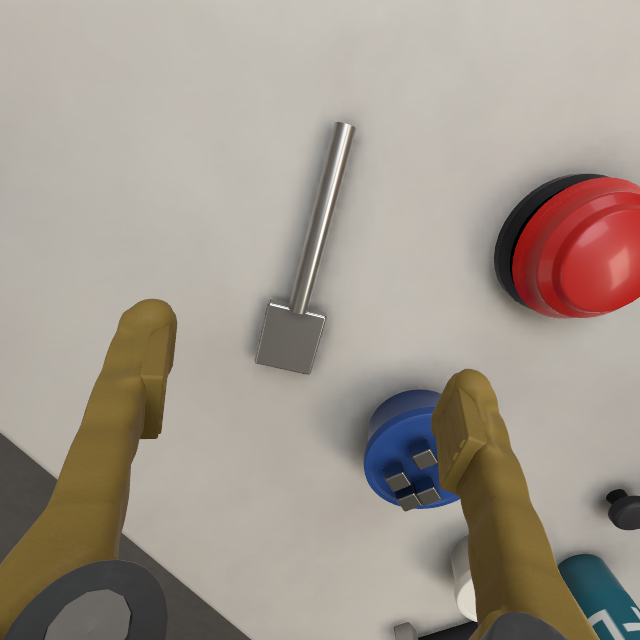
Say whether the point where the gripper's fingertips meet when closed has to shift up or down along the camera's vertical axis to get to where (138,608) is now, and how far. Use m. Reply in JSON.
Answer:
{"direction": "down", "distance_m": 0.020}

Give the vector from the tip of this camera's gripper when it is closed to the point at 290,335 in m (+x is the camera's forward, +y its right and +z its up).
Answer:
(0.170, -0.023, 0.005)

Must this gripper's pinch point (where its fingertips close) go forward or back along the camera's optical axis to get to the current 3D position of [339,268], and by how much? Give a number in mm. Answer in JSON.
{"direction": "forward", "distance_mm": 160}

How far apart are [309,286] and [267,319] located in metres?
0.048

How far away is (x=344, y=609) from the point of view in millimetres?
492

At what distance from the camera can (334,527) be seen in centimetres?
42.3

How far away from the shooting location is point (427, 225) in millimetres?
281

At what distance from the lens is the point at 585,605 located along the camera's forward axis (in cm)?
40.8

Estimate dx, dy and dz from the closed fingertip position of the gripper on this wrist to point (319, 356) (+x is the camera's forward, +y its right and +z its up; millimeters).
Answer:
(193, 2, -16)

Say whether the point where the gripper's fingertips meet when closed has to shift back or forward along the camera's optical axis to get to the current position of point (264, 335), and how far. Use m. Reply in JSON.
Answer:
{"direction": "forward", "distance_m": 0.169}

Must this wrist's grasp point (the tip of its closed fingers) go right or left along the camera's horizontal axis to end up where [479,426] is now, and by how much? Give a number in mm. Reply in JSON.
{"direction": "right", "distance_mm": 51}

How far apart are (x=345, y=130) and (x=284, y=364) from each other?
0.190 meters

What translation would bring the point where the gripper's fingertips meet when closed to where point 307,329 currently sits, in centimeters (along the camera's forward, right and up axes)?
(16.8, -0.8, 1.0)

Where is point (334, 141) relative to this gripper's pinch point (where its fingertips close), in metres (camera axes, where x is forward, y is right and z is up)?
(0.108, 0.012, 0.140)

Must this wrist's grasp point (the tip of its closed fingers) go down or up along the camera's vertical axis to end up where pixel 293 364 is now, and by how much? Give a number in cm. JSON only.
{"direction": "down", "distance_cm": 2.2}

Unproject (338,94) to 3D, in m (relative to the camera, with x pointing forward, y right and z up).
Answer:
(0.244, 0.013, 0.155)

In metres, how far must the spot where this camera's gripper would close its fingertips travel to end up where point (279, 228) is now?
0.174

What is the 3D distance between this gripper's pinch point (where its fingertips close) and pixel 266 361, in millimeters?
185

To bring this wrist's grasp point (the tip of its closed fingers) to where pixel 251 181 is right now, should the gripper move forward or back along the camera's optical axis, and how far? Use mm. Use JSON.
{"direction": "forward", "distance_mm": 132}
